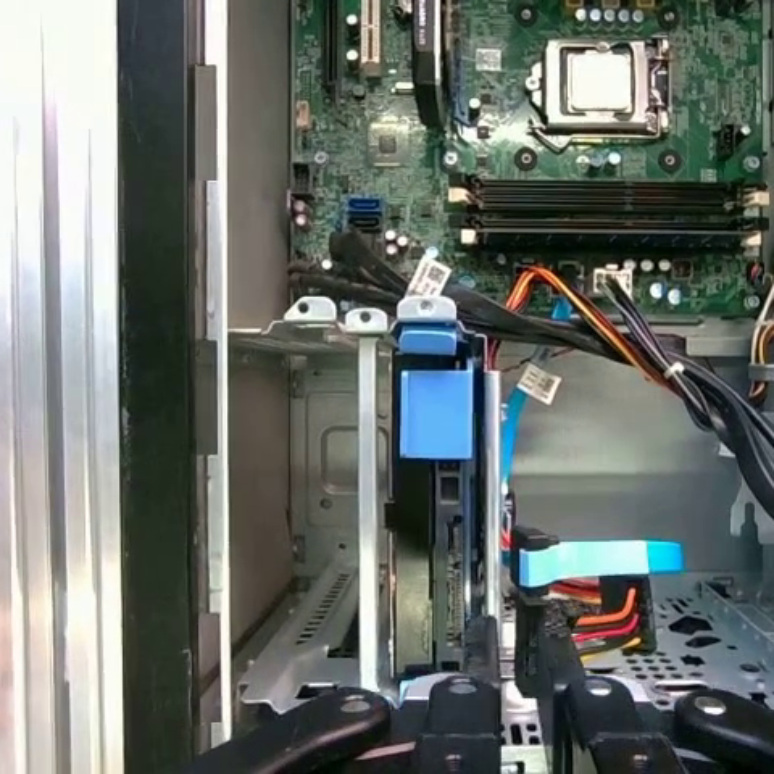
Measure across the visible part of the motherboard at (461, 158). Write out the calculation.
True size ~ 24.3 cm
Endpoints: (292, 158), (761, 158)
Size in pixels = 761 - 292 = 469 px
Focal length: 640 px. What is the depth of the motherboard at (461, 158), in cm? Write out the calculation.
Distance = focal length * true size / size in pixels = 640 * 24.3 / 469 = 33.2 cm
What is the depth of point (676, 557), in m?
0.171
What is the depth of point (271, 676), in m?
0.206
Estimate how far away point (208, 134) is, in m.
0.174
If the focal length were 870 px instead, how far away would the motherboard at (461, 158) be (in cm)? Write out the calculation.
Distance = focal length * true size / size in pixels = 870 * 24.3 / 469 = 45.1 cm
